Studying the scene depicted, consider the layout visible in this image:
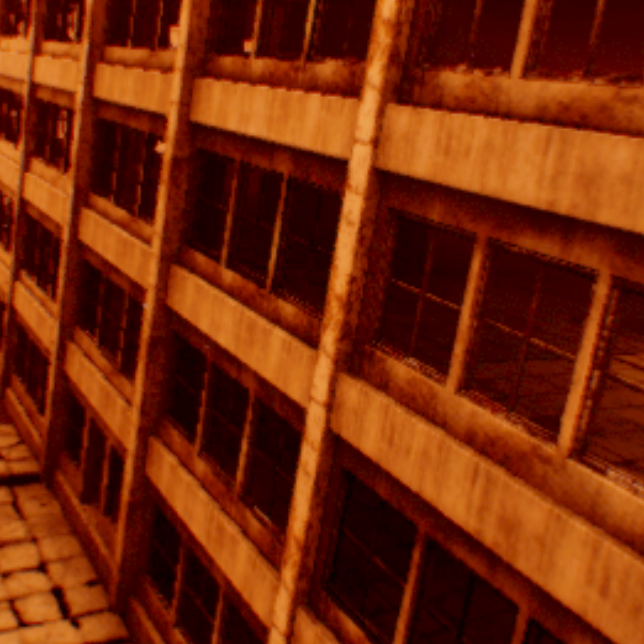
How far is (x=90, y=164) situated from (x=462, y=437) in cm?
1194

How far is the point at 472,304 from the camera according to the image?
7415 mm

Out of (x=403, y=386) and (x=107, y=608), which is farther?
(x=107, y=608)

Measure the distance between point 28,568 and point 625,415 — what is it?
11.5 meters

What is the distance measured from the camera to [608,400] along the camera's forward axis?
9821mm

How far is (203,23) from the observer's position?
11949mm

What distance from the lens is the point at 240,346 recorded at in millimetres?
10922

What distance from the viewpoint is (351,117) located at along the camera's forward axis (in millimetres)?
8728

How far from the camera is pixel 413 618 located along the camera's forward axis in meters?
8.28

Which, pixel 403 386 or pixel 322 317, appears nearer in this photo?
pixel 403 386

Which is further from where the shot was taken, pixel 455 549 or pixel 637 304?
pixel 637 304

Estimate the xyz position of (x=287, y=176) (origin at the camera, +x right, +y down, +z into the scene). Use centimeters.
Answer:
(-44, -191, 1010)

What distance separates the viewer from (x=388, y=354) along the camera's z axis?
28.0 ft

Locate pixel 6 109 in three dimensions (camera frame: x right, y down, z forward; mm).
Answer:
(-9384, -6359, 23158)

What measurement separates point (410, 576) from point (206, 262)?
231 inches

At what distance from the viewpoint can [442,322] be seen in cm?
1240

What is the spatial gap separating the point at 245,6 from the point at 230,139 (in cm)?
248

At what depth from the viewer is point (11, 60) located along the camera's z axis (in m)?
22.2

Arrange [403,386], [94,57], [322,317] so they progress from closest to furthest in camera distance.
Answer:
[403,386]
[322,317]
[94,57]

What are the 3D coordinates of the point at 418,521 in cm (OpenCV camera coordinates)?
(97, 199, 811)

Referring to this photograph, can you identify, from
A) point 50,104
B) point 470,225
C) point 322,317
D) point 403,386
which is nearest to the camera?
point 470,225

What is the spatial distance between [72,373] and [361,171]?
10.8m

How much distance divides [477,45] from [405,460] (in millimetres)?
16420
